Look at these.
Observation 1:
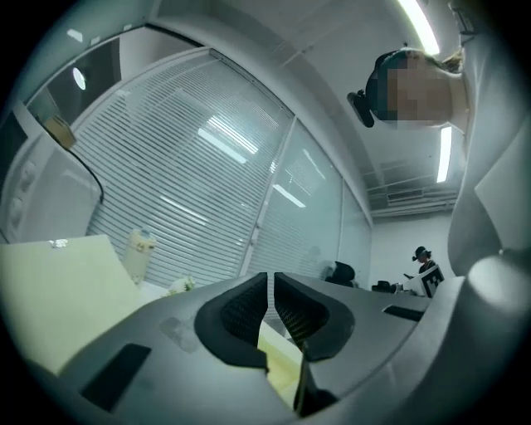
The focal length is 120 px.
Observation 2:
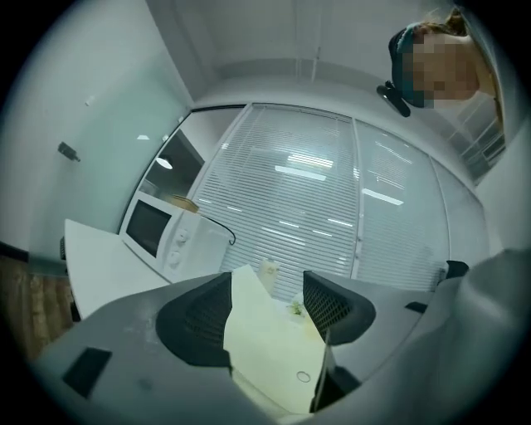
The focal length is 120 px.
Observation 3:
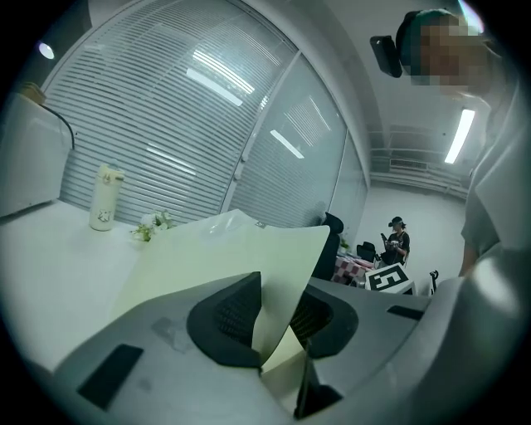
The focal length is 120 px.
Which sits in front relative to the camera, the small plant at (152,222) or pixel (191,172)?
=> small plant at (152,222)
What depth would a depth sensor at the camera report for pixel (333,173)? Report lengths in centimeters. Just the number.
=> 120.2
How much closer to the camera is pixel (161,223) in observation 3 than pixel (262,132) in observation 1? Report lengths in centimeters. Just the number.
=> 49.5
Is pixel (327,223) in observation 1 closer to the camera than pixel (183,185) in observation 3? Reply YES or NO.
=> NO.
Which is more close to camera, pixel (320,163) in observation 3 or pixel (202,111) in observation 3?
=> pixel (202,111) in observation 3
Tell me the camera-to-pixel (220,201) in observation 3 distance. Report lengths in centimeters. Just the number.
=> 56.4
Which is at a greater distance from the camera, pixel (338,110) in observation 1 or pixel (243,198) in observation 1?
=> pixel (338,110) in observation 1
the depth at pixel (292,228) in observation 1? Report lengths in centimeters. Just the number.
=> 85.0
